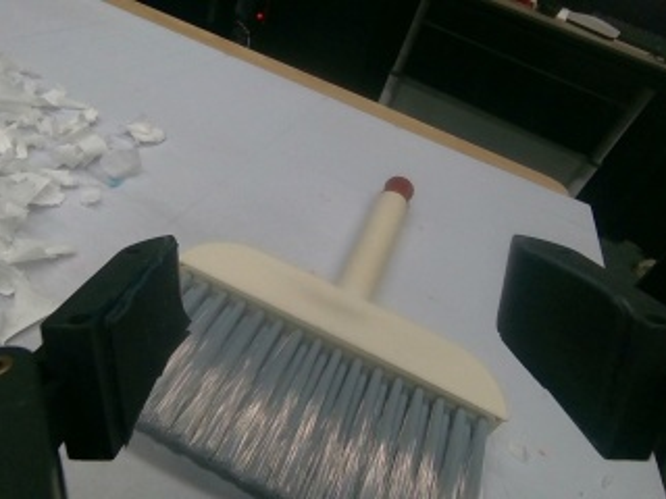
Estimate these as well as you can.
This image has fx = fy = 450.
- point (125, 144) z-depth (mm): 299
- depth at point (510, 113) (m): 1.602
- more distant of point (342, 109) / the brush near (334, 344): point (342, 109)
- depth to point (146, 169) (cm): 28.5
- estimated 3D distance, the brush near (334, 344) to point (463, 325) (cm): 9.7
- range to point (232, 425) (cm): 16.8
